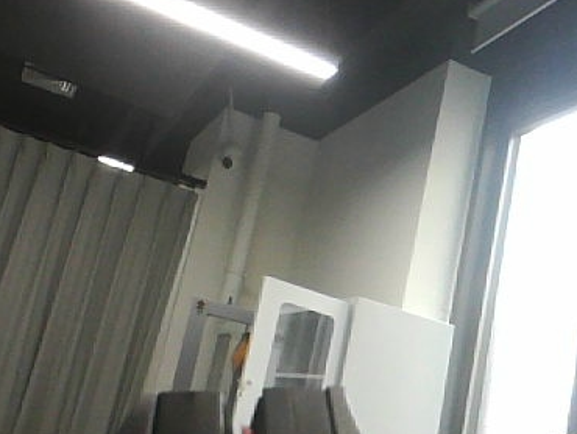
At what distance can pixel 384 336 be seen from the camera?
2.824 metres

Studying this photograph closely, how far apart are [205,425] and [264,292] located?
2560 millimetres

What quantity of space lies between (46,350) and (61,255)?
1.802 ft

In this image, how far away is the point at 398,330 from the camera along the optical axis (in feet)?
9.375

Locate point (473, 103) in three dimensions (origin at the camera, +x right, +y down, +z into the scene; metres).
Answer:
(0.877, -0.537, 3.768)

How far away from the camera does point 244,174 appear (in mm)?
4809

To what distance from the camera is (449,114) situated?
3.700 metres

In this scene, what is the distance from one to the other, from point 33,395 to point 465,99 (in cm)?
277.8

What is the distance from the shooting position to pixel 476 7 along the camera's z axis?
3729 mm

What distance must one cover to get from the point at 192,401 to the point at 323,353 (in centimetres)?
270.1

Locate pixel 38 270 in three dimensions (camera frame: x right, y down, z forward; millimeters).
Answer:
(-1425, 306, 4311)

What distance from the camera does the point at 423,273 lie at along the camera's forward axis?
348.0cm

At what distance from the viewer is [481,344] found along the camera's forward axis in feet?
11.049

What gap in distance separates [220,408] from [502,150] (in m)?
3.706

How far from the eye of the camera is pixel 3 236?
13.973ft

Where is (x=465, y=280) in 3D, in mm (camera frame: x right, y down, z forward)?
(797, 287, 3533)

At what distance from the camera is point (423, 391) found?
2859 millimetres
